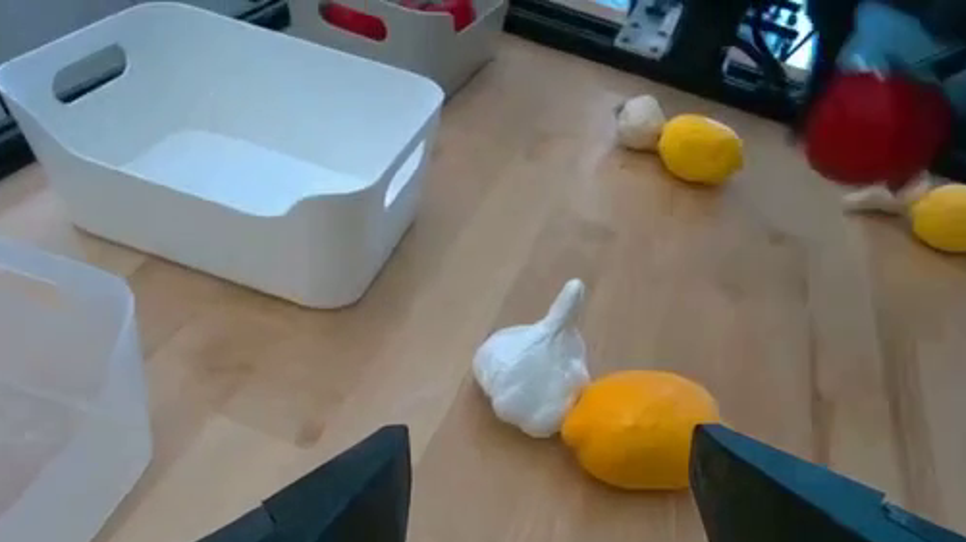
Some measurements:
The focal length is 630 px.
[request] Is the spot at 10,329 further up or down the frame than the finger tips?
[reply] up
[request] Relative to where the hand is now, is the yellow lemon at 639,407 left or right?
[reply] right
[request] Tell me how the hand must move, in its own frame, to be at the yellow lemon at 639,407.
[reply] 5.3 cm right, 5.9 cm down, 15.0 cm forward
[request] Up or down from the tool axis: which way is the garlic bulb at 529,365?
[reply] down
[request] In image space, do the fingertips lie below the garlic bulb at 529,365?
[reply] yes
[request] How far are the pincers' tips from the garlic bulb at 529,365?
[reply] 17.9 cm
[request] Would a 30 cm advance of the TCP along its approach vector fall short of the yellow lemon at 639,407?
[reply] no
